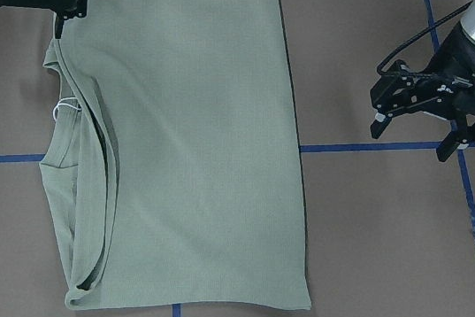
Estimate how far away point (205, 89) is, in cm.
86.3
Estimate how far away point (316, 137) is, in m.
0.853
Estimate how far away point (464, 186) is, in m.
0.837
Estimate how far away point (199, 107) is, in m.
0.851
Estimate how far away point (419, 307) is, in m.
0.762
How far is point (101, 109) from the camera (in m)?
0.836
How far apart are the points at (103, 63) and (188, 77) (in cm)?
12.2
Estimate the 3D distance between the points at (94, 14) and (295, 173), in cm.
37.6
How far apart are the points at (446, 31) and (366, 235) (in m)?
0.341
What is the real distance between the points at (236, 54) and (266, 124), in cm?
11.5
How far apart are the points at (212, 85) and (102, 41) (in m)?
0.175
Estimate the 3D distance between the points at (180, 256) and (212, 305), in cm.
7.1
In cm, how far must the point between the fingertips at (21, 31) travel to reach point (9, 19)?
11.0
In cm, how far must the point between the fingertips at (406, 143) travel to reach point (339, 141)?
11.2
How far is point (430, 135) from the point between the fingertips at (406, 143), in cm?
11.8
